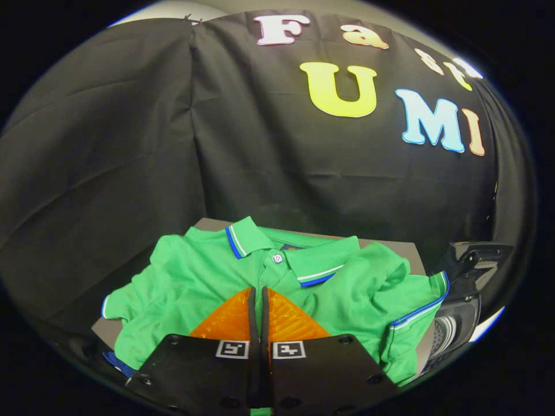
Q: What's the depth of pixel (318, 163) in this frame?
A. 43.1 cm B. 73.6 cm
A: B. 73.6 cm
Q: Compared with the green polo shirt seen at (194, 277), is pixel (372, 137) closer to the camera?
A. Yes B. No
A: B. No
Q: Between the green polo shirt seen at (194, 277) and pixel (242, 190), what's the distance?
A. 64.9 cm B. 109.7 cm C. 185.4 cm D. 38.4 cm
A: A. 64.9 cm
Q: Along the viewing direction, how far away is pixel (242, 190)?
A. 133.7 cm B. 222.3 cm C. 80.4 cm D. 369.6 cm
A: C. 80.4 cm
